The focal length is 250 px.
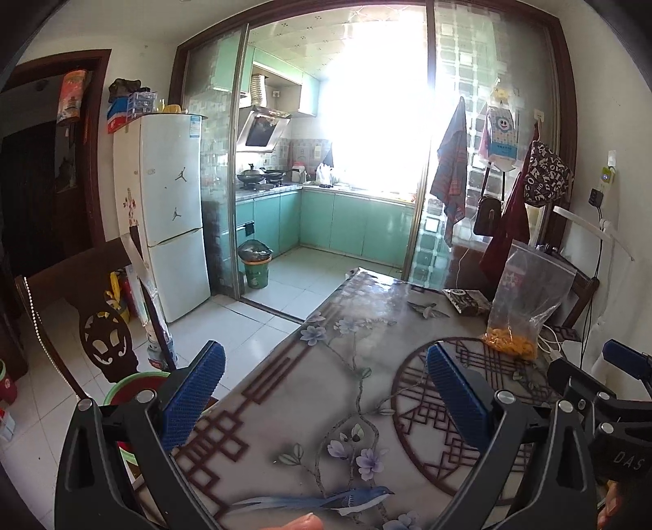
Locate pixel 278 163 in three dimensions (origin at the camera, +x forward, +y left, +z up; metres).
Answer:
(3.126, 0.646, 1.504)

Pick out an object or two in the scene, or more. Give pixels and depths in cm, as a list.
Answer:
- table (326, 408): 36.7 cm

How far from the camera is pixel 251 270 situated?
2074 millimetres

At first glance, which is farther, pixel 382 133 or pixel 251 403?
pixel 382 133

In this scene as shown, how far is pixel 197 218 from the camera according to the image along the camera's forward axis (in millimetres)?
1602

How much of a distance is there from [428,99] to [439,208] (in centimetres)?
55.4

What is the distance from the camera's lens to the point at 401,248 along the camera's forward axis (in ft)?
8.72

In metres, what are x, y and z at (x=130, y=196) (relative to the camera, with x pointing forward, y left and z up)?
(1.211, 1.290, 0.514)

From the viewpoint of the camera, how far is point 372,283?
0.78 metres

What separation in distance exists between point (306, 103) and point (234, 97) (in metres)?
1.69

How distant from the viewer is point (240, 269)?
202.3cm

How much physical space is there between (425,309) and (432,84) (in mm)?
1059

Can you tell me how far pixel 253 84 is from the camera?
1978 mm

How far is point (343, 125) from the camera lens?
2.84 meters

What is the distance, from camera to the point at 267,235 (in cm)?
251.3

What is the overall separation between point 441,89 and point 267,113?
6.518 feet

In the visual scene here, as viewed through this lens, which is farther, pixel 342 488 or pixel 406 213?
pixel 406 213

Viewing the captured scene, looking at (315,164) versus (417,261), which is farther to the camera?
(315,164)
